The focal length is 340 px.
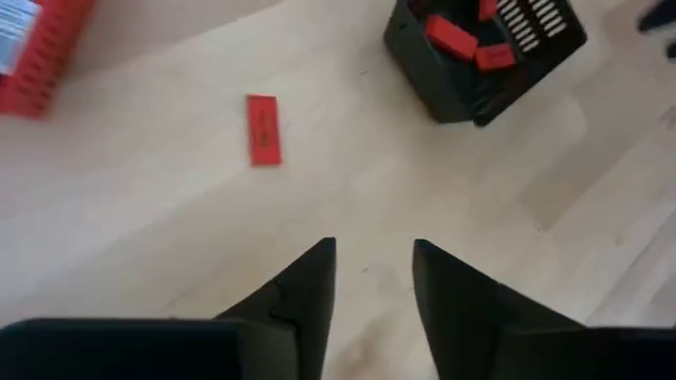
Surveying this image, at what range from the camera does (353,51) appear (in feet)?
0.901

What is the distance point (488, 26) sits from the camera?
327 millimetres

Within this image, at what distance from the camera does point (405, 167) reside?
0.278 meters

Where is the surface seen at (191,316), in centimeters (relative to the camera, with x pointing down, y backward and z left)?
(7.7, -21.3, 9.4)

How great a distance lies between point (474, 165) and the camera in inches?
11.95

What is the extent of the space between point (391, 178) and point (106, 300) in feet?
0.677

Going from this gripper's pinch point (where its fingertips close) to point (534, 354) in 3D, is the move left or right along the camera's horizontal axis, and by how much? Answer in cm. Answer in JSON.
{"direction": "right", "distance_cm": 1.8}

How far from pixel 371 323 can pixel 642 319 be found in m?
0.316

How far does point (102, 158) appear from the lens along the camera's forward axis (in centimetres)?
20.6

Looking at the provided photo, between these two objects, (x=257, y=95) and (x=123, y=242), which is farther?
(x=257, y=95)

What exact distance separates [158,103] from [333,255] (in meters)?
0.188

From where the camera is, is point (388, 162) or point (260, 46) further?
point (388, 162)

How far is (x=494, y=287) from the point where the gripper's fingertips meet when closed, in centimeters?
4.4

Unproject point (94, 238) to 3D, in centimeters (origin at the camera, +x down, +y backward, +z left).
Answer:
(2.6, -20.0, 14.6)

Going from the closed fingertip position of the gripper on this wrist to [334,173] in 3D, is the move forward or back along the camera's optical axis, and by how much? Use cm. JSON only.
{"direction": "forward", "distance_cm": 14.7}

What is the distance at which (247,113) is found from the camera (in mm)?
240

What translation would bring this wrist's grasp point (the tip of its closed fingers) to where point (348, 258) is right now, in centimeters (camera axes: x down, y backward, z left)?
(2.9, -14.3, 0.5)

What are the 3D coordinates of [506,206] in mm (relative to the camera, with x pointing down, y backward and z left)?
(12, -311, -151)

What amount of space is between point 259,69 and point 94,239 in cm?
15.3

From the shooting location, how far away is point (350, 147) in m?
0.264

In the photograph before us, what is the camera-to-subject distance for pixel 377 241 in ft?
0.861

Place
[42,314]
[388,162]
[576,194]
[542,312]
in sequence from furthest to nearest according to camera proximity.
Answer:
[576,194] → [388,162] → [42,314] → [542,312]

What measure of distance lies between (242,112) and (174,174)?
0.062 meters

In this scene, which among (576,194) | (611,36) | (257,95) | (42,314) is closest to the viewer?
(42,314)

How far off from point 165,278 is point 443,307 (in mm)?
188

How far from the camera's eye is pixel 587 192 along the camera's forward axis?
0.350 metres
